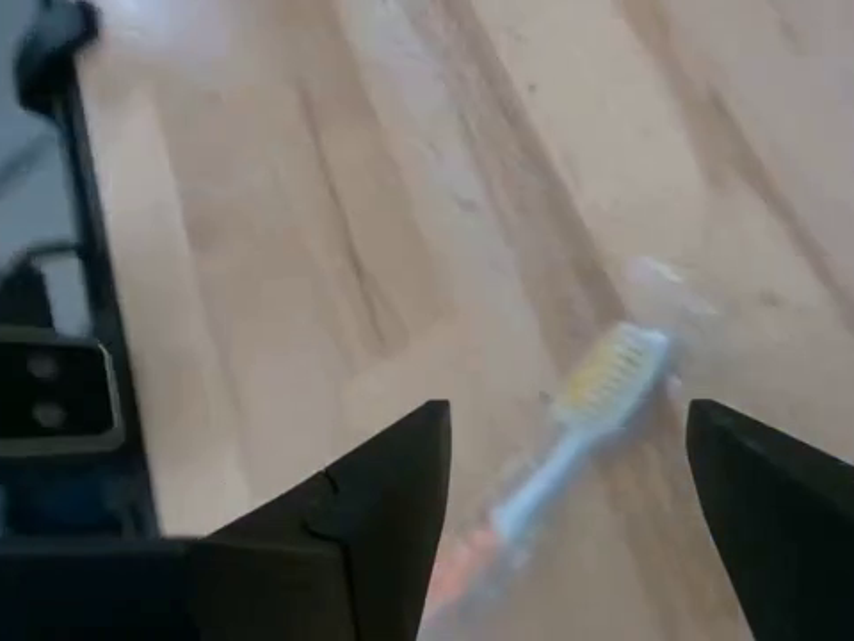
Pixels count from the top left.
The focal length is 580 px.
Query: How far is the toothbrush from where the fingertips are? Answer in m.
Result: 0.046 m
